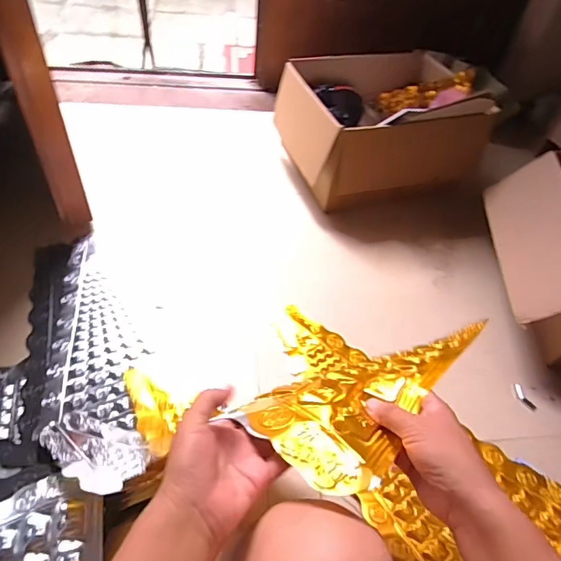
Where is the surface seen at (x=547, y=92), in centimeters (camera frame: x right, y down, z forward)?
(101.9, -71.9, 165.7)

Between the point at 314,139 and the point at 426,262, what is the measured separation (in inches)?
18.52

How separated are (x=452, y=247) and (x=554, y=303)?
1.256ft

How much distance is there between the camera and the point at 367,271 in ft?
3.939

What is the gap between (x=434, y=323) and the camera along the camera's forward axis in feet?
3.471

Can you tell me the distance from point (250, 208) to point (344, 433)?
1.060m

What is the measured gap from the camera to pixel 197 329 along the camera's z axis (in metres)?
0.986

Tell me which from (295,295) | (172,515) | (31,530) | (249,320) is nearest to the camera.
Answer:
(172,515)

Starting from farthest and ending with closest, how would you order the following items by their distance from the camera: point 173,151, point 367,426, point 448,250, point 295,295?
point 173,151 > point 448,250 > point 295,295 > point 367,426

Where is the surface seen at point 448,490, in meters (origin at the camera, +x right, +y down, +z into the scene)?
(0.131, 0.164, 0.339)

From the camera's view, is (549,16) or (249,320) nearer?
(249,320)

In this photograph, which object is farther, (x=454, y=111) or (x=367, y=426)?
(x=454, y=111)

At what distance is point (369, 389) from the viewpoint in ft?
1.459

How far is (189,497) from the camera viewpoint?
314 millimetres

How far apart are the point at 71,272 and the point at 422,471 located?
3.190ft

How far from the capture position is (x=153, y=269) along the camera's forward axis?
3.657 feet

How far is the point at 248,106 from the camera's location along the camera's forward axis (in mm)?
1751

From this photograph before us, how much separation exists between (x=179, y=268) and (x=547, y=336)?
89.6 centimetres

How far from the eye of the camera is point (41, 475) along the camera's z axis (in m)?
0.724

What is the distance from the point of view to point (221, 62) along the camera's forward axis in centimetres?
221.5

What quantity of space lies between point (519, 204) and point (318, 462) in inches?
38.75

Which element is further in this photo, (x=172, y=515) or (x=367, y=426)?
(x=367, y=426)

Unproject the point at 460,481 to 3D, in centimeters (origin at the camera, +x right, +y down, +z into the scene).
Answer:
(14.0, 15.6, 33.8)
